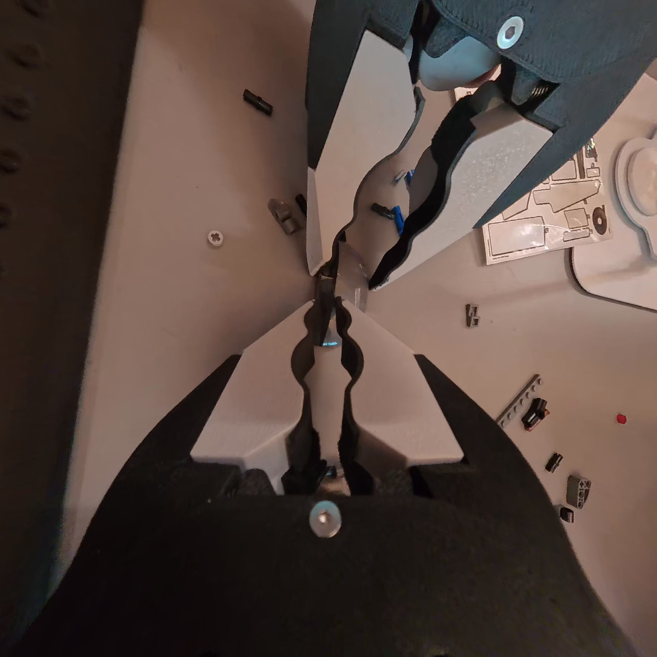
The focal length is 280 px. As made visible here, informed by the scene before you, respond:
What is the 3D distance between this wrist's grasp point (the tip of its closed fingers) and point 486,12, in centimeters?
11.2

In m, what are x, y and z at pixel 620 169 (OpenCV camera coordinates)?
(0.260, -0.142, 0.246)

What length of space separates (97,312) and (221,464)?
0.118 m

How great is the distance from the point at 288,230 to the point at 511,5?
0.114 metres

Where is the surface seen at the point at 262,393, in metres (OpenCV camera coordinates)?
(-0.019, 0.019, 0.079)

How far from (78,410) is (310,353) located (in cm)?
11.6

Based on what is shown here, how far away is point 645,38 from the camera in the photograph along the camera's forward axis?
0.072 metres

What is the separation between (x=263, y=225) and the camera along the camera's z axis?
0.157m

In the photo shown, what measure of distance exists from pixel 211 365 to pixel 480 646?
0.459 ft

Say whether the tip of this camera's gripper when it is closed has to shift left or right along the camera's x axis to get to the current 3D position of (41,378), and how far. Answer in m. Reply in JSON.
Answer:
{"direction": "left", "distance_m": 0.118}

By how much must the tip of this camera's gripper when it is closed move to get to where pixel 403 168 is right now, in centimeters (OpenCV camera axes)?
(5.0, -9.3, 3.4)

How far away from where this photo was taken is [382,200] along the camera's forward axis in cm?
18.1

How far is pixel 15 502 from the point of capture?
0.356ft

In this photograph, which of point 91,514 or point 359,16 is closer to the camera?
point 359,16

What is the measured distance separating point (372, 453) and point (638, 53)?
0.132m

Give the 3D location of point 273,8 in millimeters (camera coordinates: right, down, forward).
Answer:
(-32, -187, 161)

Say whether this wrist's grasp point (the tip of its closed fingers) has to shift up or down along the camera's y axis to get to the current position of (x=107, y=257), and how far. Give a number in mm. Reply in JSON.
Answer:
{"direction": "up", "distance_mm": 20}

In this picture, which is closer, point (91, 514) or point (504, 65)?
point (504, 65)

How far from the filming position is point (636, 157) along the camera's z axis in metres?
0.247

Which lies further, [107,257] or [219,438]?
[107,257]

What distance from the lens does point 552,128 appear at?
0.306 feet

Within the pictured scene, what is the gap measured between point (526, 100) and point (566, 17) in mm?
18

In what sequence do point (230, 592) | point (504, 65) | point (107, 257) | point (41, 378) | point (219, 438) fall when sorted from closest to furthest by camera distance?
point (230, 592)
point (219, 438)
point (504, 65)
point (41, 378)
point (107, 257)

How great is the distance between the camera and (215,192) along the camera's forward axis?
0.490 feet

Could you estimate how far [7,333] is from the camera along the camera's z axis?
0.347 feet

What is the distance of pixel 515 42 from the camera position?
2.89 inches

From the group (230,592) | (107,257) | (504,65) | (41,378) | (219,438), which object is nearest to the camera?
(230,592)
